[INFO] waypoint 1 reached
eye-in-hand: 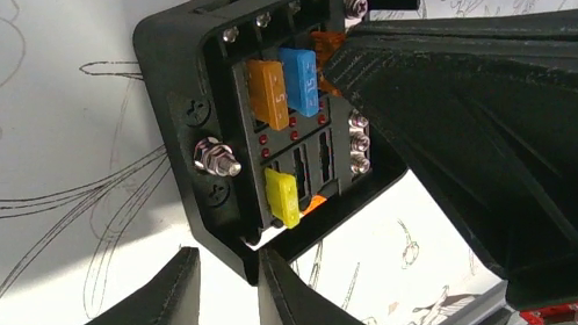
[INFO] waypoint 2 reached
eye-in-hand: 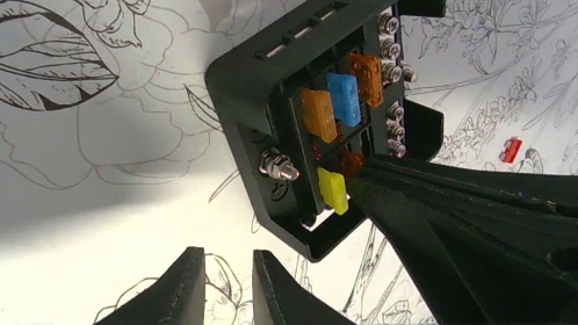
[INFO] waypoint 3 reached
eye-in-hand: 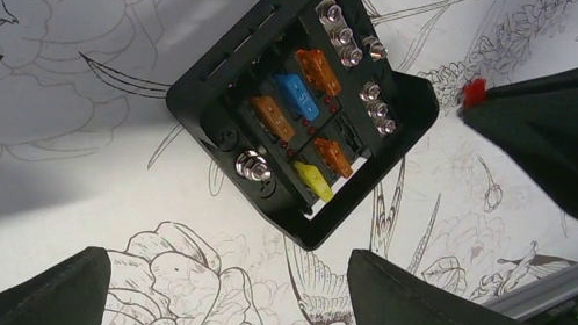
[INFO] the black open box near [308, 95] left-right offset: Right: 33 millimeters
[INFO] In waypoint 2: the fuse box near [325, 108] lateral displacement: Right: 37 millimeters
